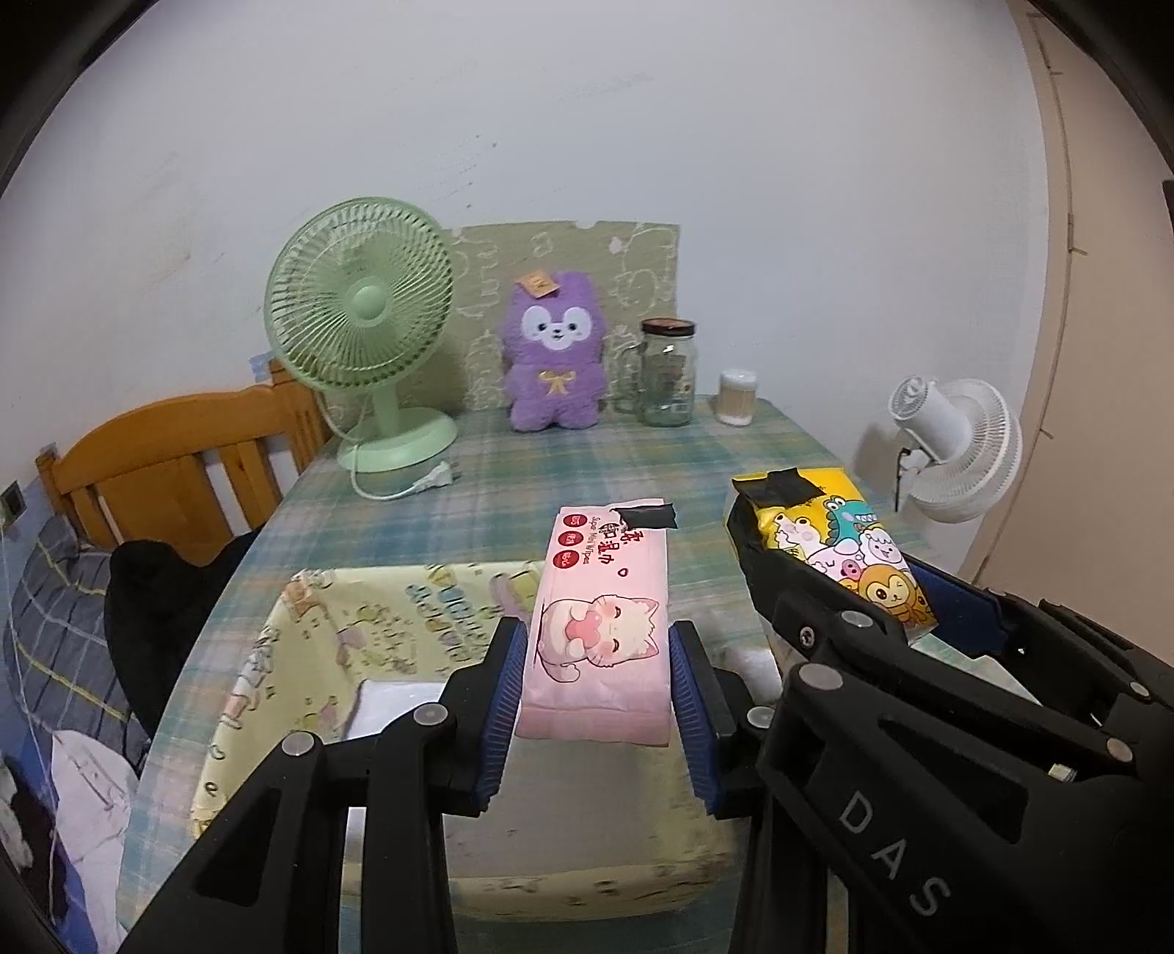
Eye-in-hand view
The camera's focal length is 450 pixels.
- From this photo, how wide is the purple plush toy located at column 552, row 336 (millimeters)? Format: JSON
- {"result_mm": 129}
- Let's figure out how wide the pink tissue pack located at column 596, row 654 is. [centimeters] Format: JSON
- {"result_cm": 3.9}
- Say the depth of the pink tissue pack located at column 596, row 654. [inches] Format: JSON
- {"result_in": 4.6}
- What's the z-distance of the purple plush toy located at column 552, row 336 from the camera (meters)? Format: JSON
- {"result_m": 0.545}
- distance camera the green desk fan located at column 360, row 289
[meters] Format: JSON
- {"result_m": 0.360}
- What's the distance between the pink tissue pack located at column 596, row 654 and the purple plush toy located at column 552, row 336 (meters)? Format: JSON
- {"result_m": 0.505}
